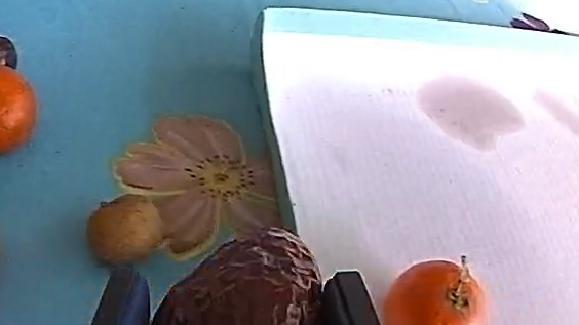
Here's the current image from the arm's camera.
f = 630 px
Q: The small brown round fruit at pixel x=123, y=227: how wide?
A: It's about 2.7 cm across.
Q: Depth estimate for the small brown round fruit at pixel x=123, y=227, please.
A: Maybe 21.0 cm.
